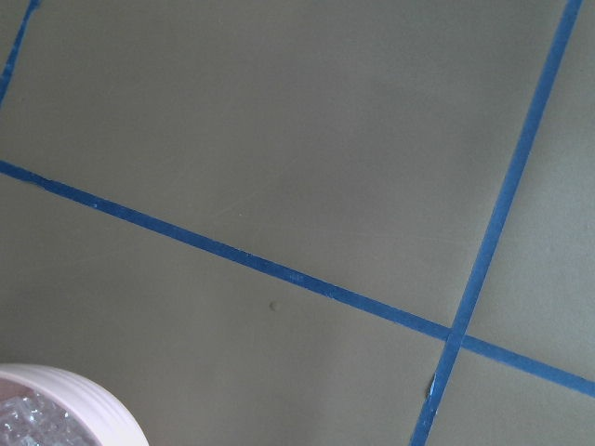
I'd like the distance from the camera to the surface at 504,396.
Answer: It's roughly 0.30 m from the lens.
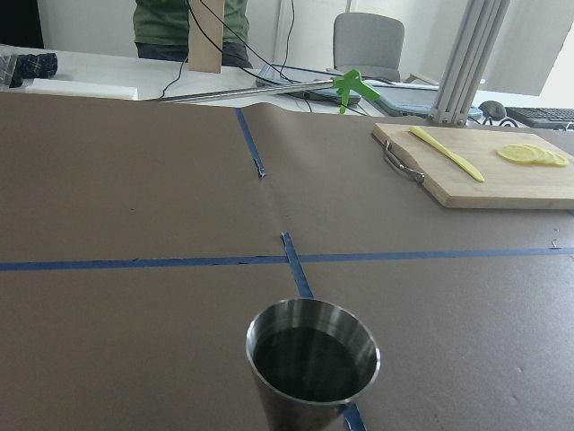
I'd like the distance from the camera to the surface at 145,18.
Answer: It's roughly 1.47 m from the lens.
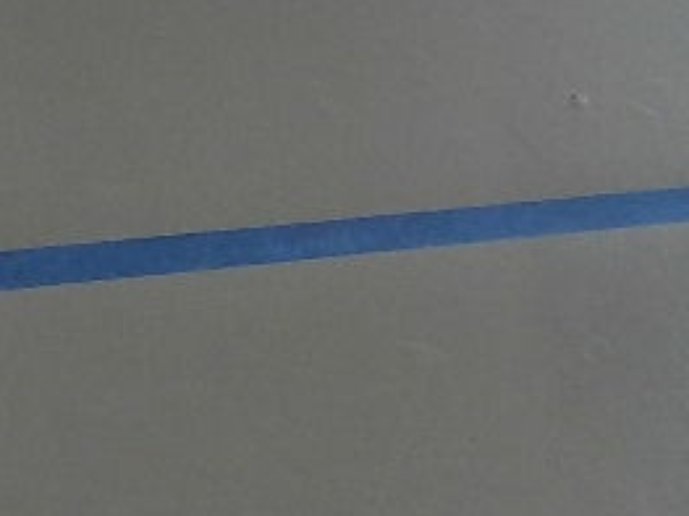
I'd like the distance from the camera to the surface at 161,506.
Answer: It's roughly 0.29 m from the lens.
